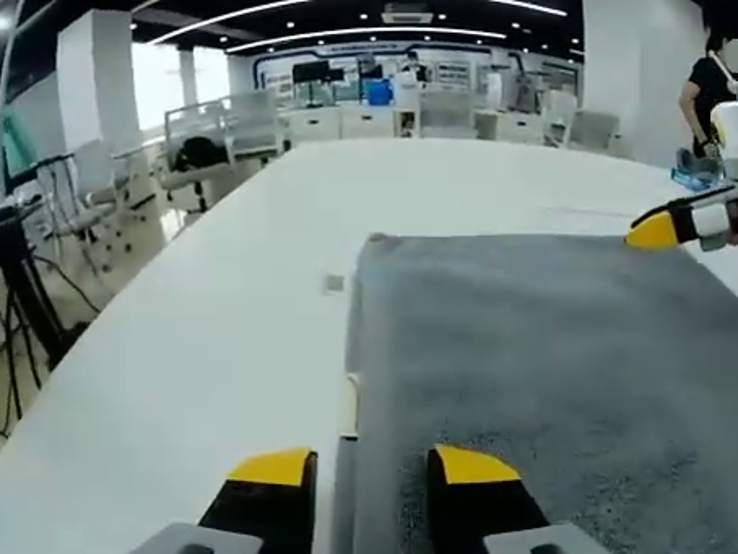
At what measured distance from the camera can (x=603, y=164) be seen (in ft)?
2.302

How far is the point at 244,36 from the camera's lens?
4.939 m

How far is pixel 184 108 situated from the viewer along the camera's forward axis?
220.6cm

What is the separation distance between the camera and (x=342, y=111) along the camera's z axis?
2.410 m

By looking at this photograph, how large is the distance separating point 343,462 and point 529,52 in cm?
716.9

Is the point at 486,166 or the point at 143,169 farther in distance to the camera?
the point at 143,169

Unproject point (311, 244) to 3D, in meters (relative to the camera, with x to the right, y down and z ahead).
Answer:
(-0.053, -0.030, 0.313)

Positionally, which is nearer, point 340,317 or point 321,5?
point 340,317

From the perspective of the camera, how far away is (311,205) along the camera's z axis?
41.0 cm

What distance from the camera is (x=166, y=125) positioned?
7.089 feet

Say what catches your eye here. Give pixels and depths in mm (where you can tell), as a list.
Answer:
- small tag (335, 285): 250 mm
- white table (204, 322): 218 mm
- person (716, 86)
- grey towel (577, 371): 156 mm

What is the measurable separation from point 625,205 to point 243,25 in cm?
662.9

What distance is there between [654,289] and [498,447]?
21.8 centimetres

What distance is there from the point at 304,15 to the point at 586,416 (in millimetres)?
6668

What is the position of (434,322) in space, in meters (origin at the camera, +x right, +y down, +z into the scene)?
(0.039, 0.027, 0.203)

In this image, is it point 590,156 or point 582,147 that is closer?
point 590,156

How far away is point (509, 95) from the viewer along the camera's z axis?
291.7 cm

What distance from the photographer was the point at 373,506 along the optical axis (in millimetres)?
110
